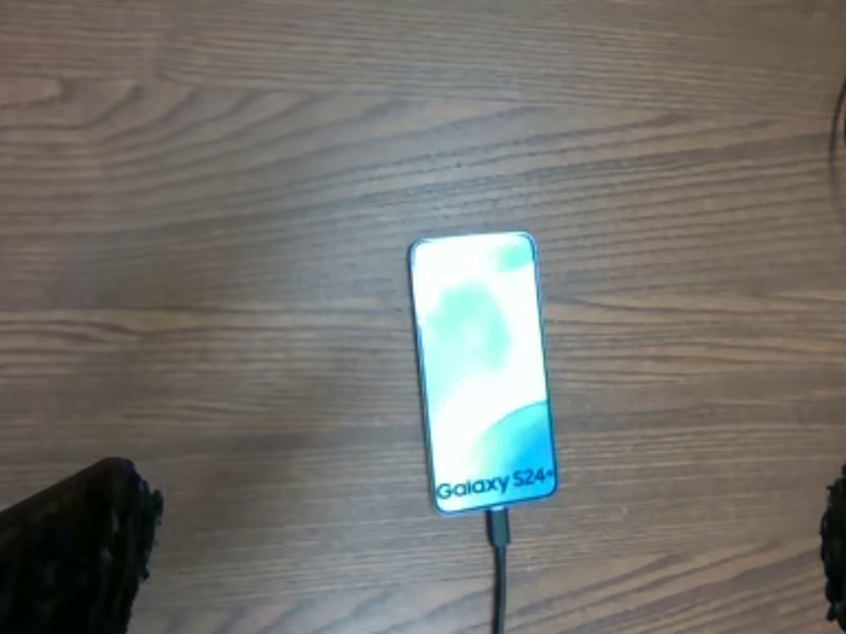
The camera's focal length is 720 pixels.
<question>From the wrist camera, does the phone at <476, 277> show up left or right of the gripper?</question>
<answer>left</answer>
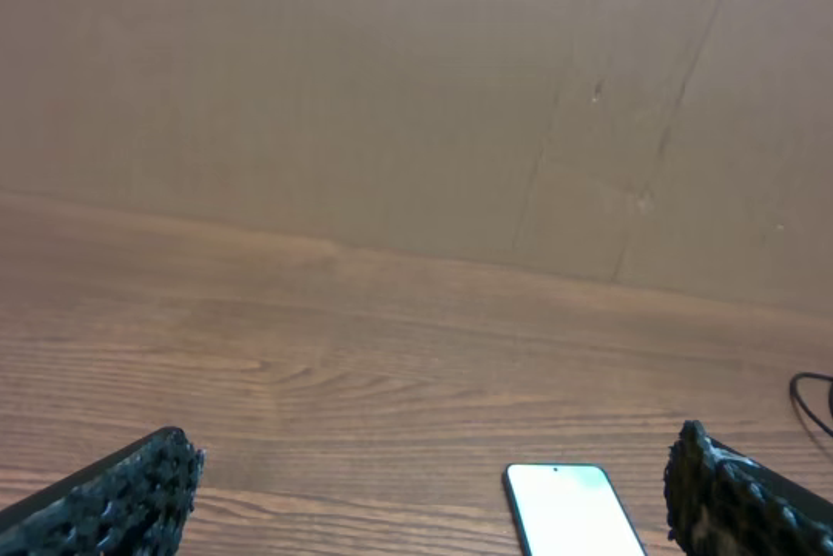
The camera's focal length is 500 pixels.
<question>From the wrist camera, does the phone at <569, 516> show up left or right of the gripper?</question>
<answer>right</answer>
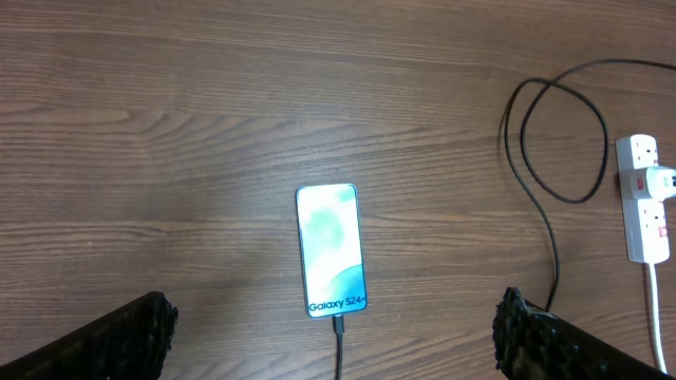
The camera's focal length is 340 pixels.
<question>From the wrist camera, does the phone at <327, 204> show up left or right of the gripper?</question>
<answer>left</answer>
